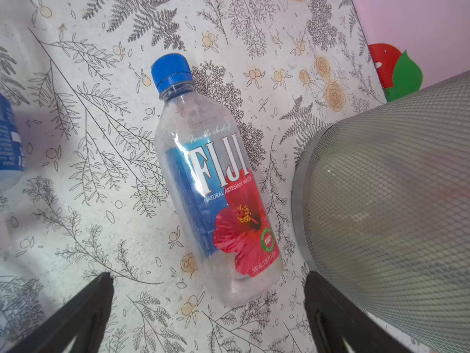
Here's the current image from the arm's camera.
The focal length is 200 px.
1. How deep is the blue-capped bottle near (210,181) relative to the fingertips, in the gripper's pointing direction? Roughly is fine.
5 centimeters.
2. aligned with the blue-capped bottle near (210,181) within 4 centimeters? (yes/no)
Yes.
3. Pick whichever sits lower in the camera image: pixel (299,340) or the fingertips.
Pixel (299,340).
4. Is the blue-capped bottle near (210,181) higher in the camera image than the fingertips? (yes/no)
Yes.
